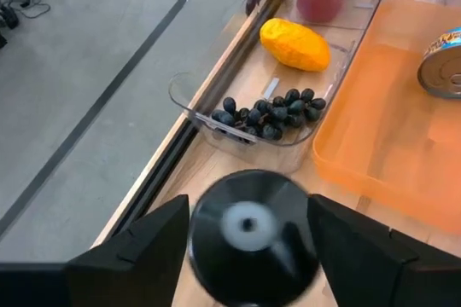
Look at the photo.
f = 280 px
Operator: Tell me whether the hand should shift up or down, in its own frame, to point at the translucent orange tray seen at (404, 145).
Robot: In gripper coordinates, pointing straight at the translucent orange tray seen at (404, 145) requires the gripper to move down.
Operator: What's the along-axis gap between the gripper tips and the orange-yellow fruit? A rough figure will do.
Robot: 31 cm forward.
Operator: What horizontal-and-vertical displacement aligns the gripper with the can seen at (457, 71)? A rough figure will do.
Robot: Move 26 cm to the right and 4 cm up to align with the can seen at (457, 71).
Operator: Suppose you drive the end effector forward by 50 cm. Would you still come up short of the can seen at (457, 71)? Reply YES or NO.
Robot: NO.
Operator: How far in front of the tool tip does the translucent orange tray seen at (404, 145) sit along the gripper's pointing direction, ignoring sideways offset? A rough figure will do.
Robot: I'd say 23 cm.
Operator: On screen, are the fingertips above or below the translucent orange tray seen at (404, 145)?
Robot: The fingertips appear below the translucent orange tray seen at (404, 145) in the image.
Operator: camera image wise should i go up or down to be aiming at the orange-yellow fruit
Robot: The gripper should go up.
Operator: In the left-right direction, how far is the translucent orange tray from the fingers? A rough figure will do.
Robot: 21 cm to the right to line up with the translucent orange tray.
